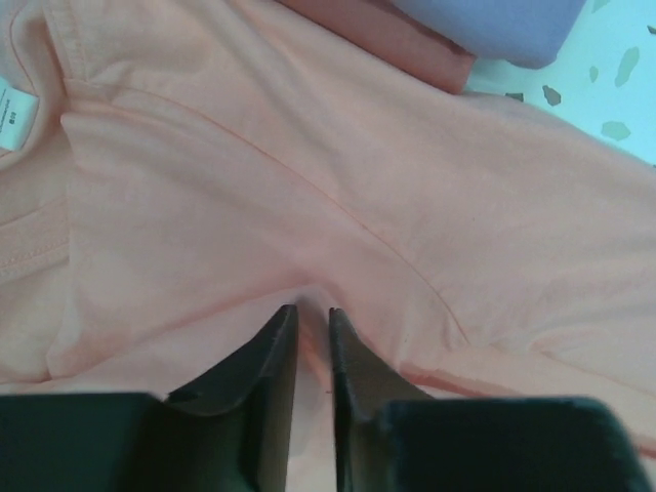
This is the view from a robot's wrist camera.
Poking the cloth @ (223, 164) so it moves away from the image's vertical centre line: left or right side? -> right
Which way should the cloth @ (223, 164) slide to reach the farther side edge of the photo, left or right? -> right
